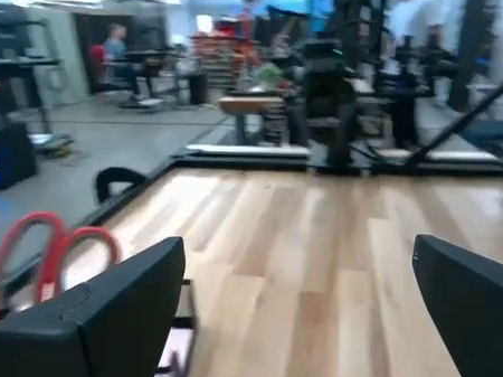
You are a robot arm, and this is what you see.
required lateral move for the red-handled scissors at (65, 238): left
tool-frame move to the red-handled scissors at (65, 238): left by 150 mm, down by 57 mm, forward by 119 mm
